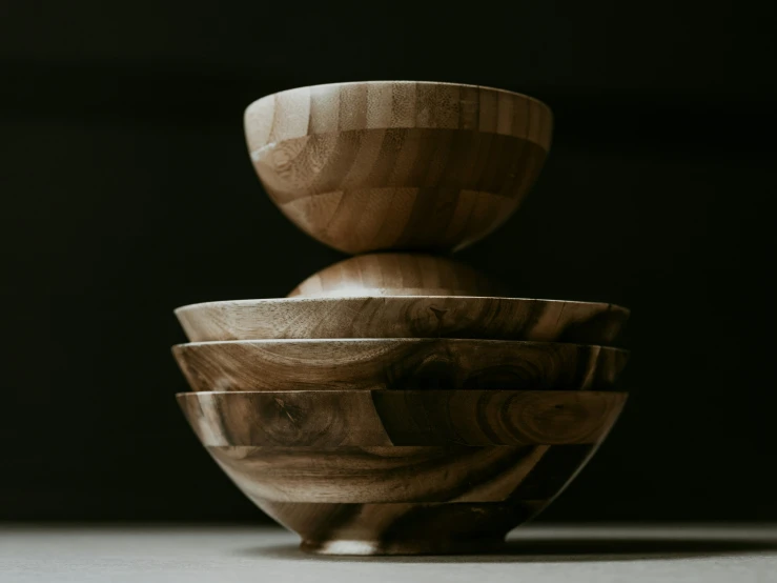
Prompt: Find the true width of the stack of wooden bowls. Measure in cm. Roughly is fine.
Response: 18

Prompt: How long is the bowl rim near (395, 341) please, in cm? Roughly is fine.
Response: 17

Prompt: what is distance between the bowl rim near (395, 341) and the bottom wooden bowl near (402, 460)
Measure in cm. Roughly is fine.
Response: 5

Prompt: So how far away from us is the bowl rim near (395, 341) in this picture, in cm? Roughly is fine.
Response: 68

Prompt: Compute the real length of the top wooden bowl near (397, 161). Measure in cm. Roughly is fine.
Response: 12

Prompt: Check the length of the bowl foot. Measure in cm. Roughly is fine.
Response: 8

